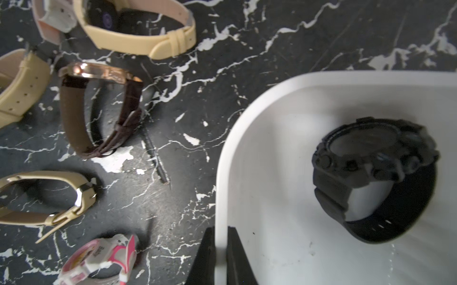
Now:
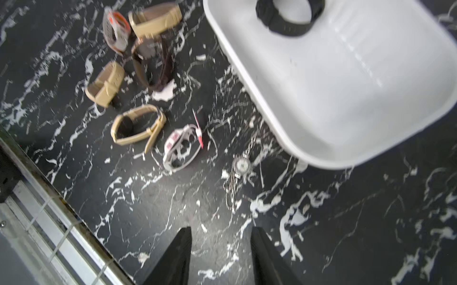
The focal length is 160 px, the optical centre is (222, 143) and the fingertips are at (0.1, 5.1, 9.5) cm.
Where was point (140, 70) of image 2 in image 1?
[73, 108]
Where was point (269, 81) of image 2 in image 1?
[262, 248]
